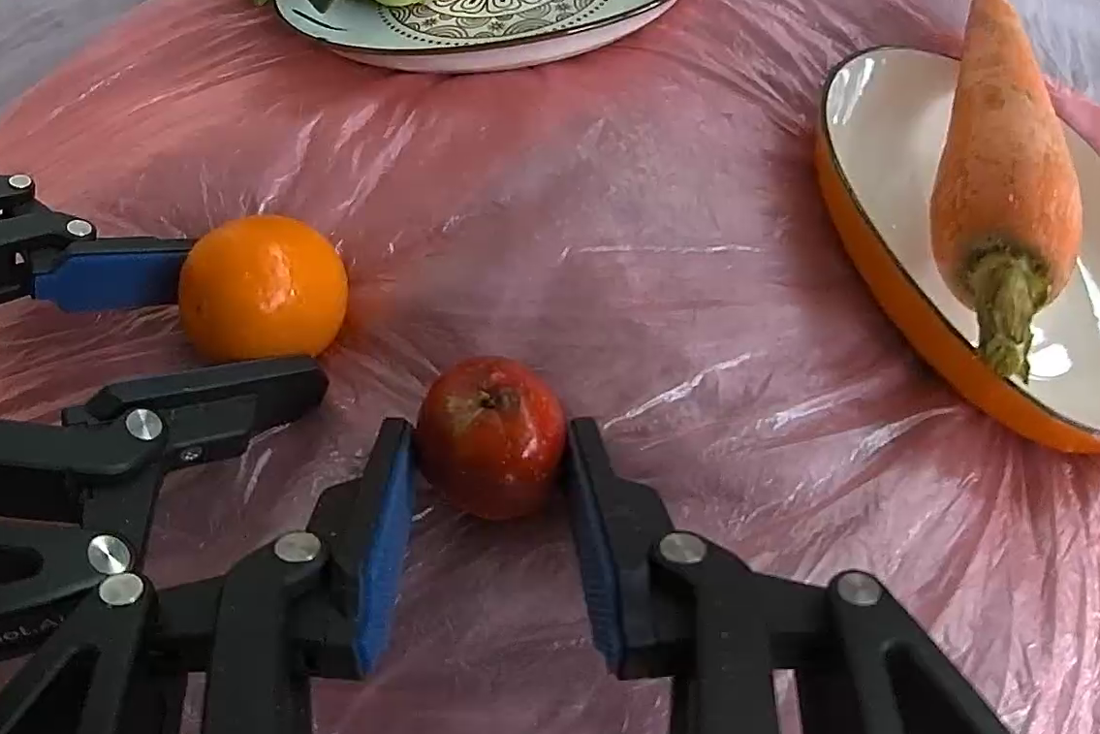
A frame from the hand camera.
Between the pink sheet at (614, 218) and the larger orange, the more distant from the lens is the pink sheet.
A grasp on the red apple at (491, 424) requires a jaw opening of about 27 mm.
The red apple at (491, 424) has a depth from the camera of 102 mm.
